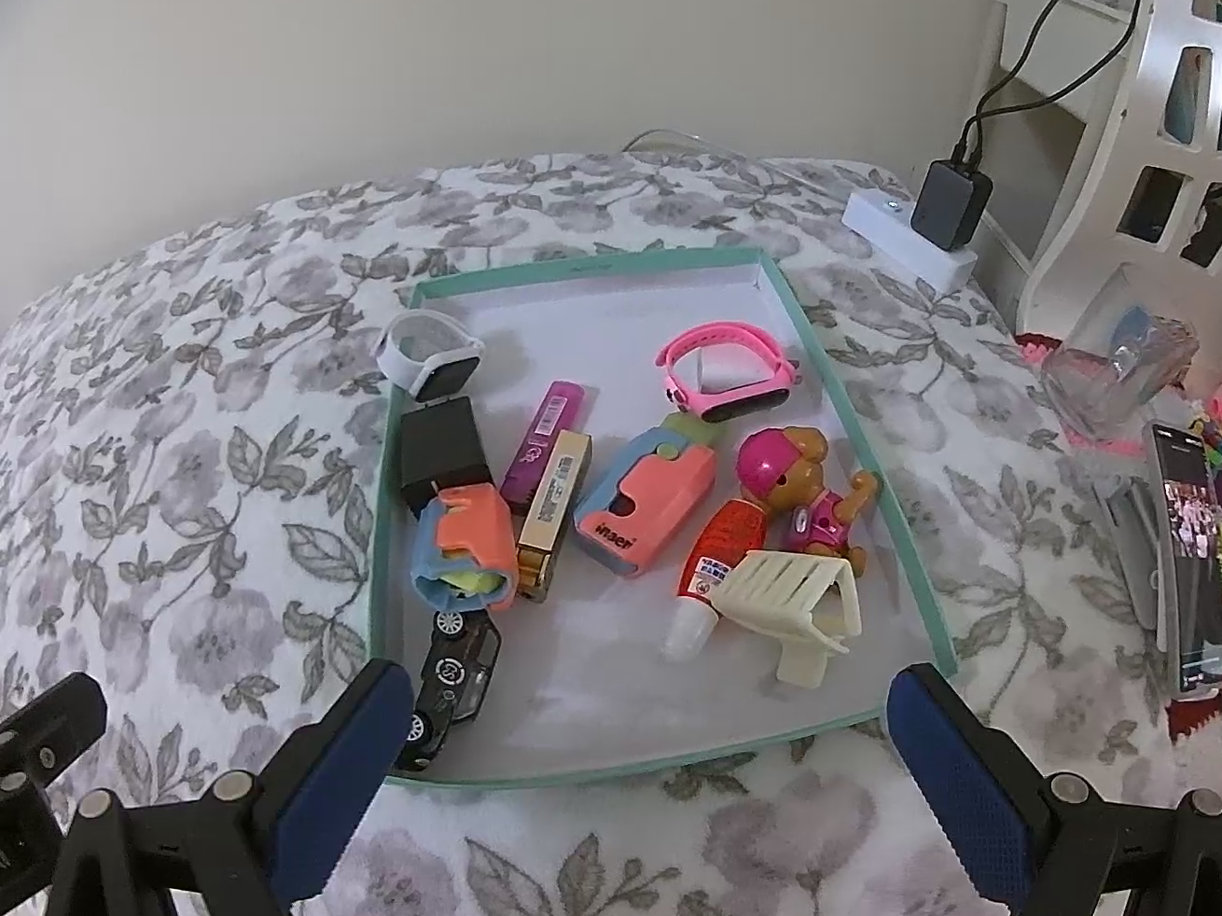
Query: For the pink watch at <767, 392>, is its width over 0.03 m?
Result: yes
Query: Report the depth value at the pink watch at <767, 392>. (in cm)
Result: Around 26.9 cm.
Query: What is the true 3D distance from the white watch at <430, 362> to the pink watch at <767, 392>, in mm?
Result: That's roughly 170 mm.
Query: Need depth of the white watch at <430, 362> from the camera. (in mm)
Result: 274 mm or so.
